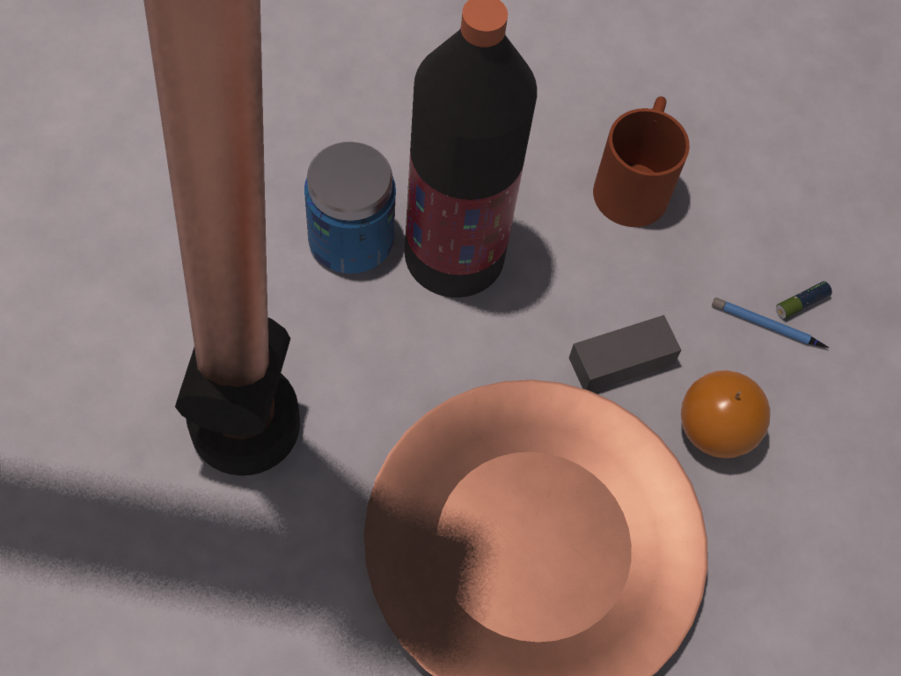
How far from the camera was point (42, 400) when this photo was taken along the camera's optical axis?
1.019m

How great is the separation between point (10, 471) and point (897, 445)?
0.718 m

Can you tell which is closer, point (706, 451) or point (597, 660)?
point (597, 660)

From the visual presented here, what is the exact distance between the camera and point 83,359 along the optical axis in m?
1.037

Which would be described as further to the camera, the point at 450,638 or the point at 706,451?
the point at 706,451

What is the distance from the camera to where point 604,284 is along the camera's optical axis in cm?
109.9

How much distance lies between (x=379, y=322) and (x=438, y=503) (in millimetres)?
169

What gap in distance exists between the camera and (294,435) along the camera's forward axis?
99.6 cm

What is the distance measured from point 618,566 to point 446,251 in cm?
28.3

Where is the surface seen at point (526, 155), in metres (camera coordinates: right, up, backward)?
(0.070, 0.167, -1.154)

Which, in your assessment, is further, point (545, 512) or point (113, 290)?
point (113, 290)

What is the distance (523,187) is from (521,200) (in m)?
0.014

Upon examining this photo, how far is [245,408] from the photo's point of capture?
0.888 metres

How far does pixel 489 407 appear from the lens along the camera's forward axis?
102.3 centimetres

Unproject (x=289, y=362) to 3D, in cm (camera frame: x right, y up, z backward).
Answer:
(-13.4, -2.0, -104.7)

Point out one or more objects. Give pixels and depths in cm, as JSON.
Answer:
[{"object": "plate", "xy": [535, 537], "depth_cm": 98.9}, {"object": "block", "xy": [625, 353], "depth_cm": 103.9}]

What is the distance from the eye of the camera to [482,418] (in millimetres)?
1020

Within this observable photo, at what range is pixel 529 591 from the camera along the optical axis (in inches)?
38.17
